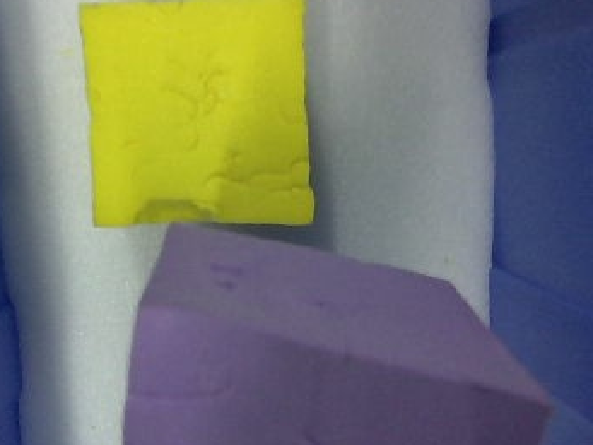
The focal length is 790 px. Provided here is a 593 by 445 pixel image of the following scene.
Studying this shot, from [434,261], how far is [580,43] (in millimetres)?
90

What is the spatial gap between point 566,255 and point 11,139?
17.8 cm

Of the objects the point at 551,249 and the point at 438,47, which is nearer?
the point at 551,249

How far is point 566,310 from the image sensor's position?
0.763 ft

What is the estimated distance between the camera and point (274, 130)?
0.213 metres

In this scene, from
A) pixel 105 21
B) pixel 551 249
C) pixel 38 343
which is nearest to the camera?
pixel 105 21

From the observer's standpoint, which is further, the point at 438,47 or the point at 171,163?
the point at 438,47

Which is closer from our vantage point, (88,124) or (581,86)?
(581,86)

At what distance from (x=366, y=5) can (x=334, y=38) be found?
0.015 m

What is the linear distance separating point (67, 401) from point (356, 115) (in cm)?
14.0

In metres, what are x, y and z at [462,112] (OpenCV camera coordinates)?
(0.056, -0.037, 0.275)

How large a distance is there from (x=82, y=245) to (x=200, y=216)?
7.0 cm

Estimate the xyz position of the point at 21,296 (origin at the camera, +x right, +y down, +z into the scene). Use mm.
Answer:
(-95, 26, 265)

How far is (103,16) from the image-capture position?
0.205 metres

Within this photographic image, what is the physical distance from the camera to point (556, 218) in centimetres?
23.7

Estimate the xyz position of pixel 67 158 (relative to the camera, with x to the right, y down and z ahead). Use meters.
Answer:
(-0.077, -0.022, 0.262)

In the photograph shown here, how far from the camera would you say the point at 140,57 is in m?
0.207

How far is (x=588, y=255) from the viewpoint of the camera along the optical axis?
22.0 cm

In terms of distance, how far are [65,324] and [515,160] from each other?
0.523 feet

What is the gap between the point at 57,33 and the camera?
25.8 centimetres

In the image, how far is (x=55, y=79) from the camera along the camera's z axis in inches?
10.21

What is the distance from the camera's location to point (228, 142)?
21.2 centimetres

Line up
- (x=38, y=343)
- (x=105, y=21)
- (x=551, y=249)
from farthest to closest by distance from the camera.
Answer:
(x=38, y=343) → (x=551, y=249) → (x=105, y=21)
